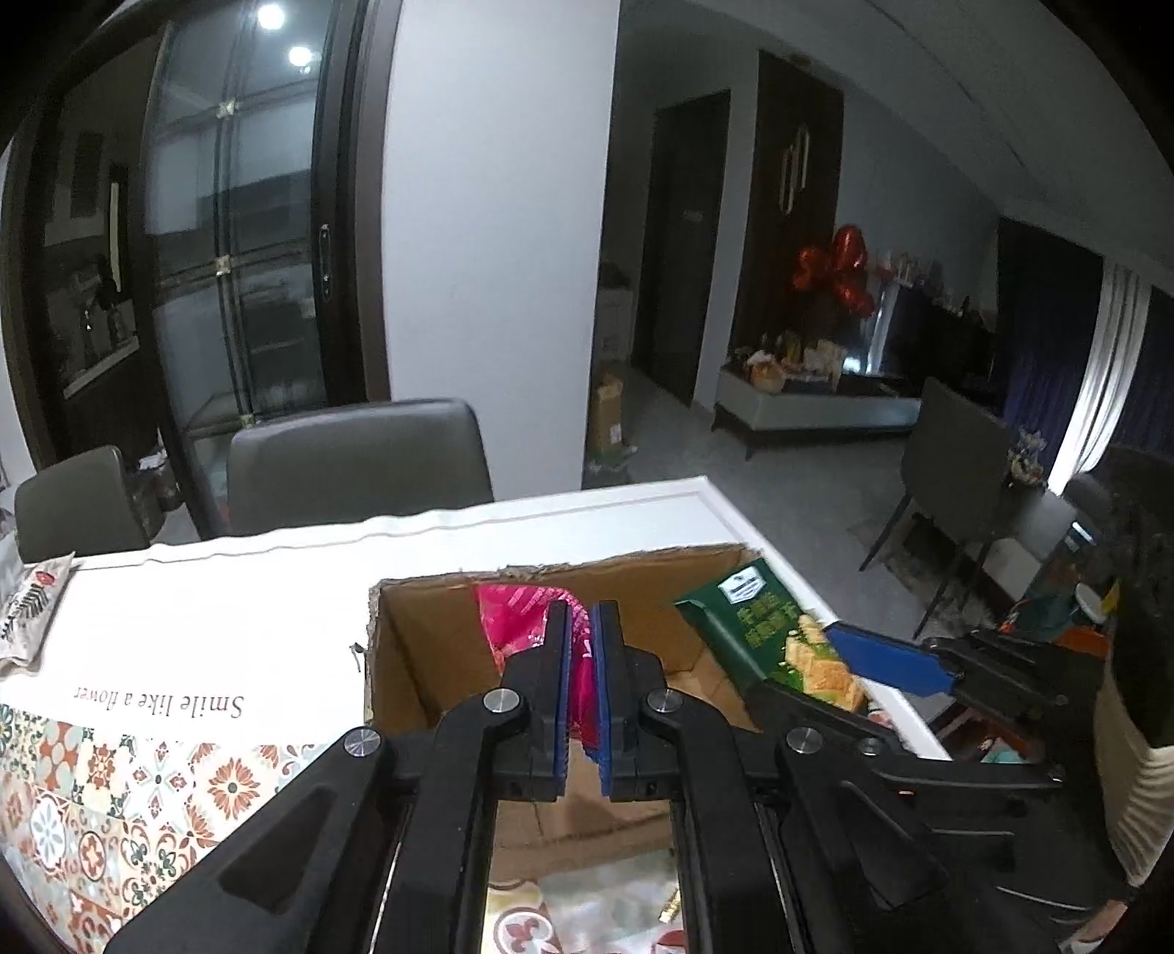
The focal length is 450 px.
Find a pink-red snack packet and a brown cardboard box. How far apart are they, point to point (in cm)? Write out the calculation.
Pink-red snack packet: pixel (511, 610), depth ≈ 13.3 cm
Brown cardboard box: pixel (605, 428), depth ≈ 148.0 cm
Offset in the image plane ≈ 28.4 cm
Depth offset = 148.0 - 13.3 = 134.7 cm
Straight-line distance = sqrt(offset in the image plane^2 + depth offset^2) = sqrt(28.4^2 + 134.7^2) = 137.7 cm
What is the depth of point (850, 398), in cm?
225.0
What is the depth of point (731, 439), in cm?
245.4
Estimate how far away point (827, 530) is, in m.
1.78
